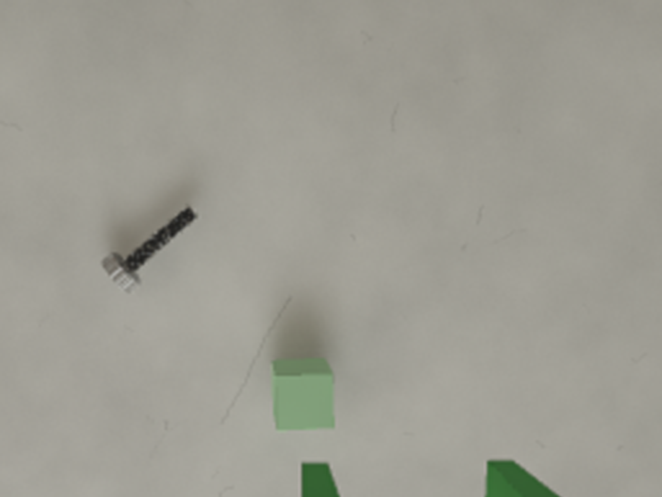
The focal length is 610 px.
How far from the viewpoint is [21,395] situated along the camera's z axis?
199mm

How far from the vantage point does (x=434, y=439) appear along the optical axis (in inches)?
8.92

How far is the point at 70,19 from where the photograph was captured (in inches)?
7.60

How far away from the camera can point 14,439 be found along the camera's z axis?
7.88 inches

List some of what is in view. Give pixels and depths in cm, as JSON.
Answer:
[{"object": "bolt", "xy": [145, 251], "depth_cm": 19.4}, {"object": "cube", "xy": [302, 395], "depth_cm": 19.7}]
